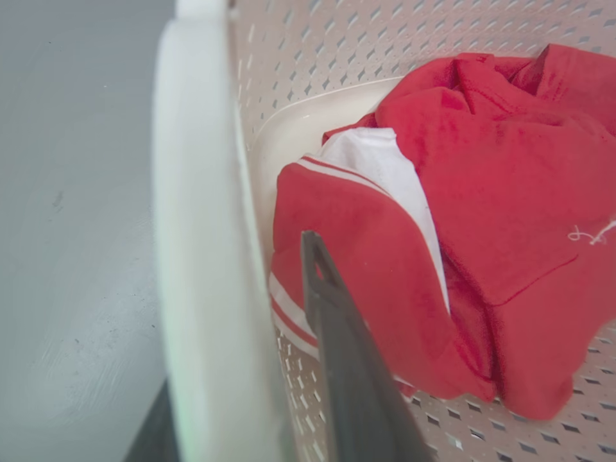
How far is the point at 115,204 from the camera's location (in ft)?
1.294

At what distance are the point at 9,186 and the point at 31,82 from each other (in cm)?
14.2

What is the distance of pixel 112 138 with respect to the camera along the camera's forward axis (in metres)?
0.405

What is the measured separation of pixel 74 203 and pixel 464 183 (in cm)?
44.8

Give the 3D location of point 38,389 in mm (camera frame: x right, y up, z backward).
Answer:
(-220, -130, -238)

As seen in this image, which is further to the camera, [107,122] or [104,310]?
[107,122]

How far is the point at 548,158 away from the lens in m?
0.210

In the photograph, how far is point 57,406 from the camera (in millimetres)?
238

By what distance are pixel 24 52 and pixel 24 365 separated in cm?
40.3

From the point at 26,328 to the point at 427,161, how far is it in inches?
13.93

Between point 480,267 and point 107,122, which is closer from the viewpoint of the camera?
point 480,267

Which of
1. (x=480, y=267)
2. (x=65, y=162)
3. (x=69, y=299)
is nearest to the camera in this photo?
(x=480, y=267)

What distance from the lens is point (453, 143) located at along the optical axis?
0.722 feet

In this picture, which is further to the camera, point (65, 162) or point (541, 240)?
point (65, 162)

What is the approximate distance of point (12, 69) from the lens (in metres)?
0.372

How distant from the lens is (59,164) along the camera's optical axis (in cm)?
38.8

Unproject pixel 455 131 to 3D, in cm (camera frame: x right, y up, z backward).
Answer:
(10.3, 6.9, -22.2)

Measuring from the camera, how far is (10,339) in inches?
9.81

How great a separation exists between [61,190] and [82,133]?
0.081 metres

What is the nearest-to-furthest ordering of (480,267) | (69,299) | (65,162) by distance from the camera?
(480,267)
(69,299)
(65,162)

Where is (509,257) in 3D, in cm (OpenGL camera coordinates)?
(12.5, -1.6, -20.1)

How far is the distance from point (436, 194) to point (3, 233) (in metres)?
0.504

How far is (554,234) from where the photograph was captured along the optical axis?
208 mm
